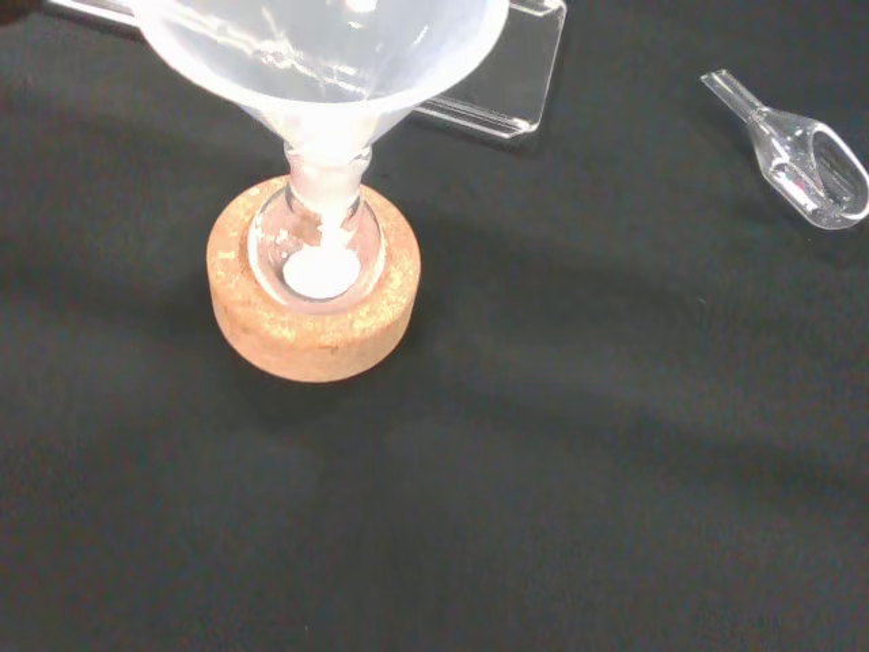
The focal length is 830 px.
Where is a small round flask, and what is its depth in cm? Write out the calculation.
Position in the image: (321, 256)
Edge pixels: (249, 231), (380, 231)
Size in the image = 380 - 249 = 131 px
Real size: about 4.7 cm
Depth = focal length * real size / size in the image = 830 * 4.7 / 131 = 29.8 cm
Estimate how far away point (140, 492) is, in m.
0.283
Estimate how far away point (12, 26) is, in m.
0.373
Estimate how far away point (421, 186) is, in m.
0.371
